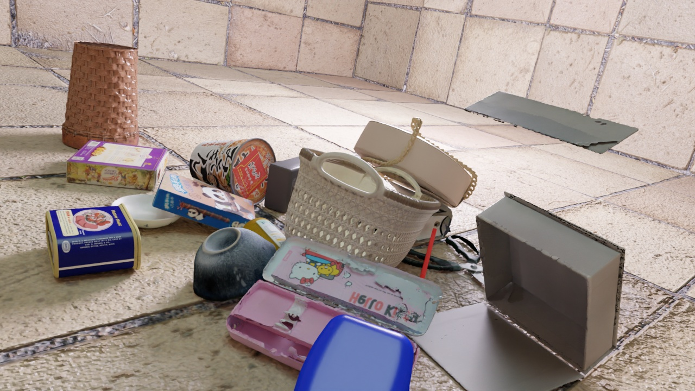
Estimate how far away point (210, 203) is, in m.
0.765
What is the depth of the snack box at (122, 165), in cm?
92.7
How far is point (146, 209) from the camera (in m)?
0.749
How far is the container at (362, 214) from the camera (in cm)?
70.5
